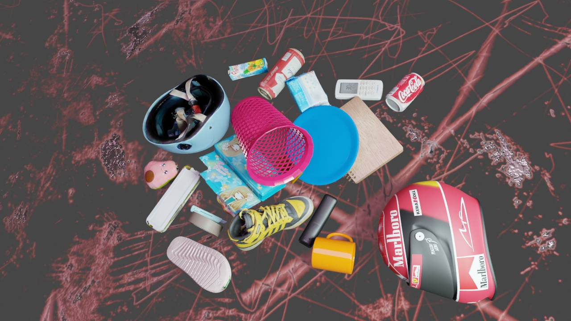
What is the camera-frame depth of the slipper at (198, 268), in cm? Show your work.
Opposite edges: (173, 239), (228, 285)
Actual span across the line of sight ≈ 19.1 cm
Apparent span = √((228 − 173)² + (285 − 239)²) = 72 px
Focal length ≈ 410 px
Depth = focal length × actual span ÷ apparent span = 410 × 19.1 ÷ 72 = 108.8 cm
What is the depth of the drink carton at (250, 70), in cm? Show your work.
Opposite edges: (228, 74), (267, 64)
Actual span across the line of sight ≈ 13.0 cm
Apparent span = √((267 − 228)² + (74 − 64)²) = 40 px
Depth = focal length × actual span ÷ apparent span = 410 × 13.0 ÷ 40 = 133.2 cm
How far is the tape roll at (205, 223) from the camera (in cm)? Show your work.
Opposite edges: (190, 215), (221, 231)
Actual span across the line of sight ≈ 9.6 cm
Apparent span = √((221 − 190)² + (231 − 215)²) = 35 px
Depth = focal length × actual span ÷ apparent span = 410 × 9.6 ÷ 35 = 112.5 cm
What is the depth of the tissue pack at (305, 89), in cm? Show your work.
Opposite edges: (286, 80), (329, 104)
Actual span across the line of sight ≈ 14.8 cm
Apparent span = √((329 − 286)² + (104 − 80)²) = 49 px
Depth = focal length × actual span ÷ apparent span = 410 × 14.8 ÷ 49 = 123.8 cm
